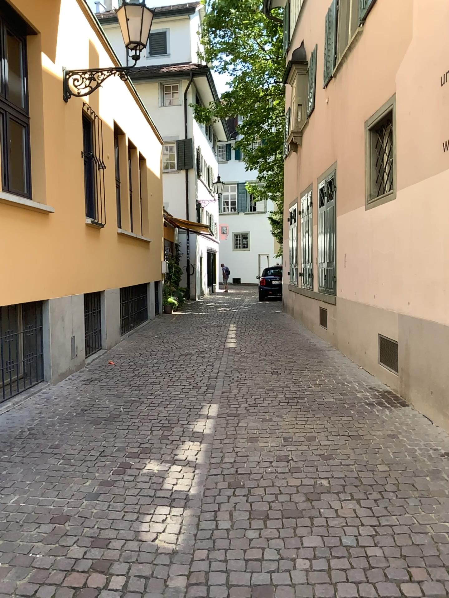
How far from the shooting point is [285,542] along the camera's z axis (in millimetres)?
2648

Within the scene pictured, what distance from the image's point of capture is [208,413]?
4.88m

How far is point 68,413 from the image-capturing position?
187 inches

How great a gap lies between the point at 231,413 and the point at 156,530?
83.9 inches

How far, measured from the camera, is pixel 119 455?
3.83m

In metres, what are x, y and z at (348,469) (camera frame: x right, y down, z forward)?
(0.86, 1.21, 3.49)

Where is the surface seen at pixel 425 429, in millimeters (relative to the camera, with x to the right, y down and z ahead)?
(1700, 1127, 4238)

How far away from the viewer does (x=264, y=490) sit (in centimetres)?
325

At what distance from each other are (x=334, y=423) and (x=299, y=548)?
6.47 ft

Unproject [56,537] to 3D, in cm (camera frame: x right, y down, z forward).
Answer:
(-92, 130, 270)

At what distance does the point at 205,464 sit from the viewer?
12.1ft

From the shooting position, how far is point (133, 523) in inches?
112

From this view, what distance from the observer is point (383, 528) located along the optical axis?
2736 mm

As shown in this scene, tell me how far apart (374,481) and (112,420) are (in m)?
2.42

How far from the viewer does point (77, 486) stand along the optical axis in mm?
3303
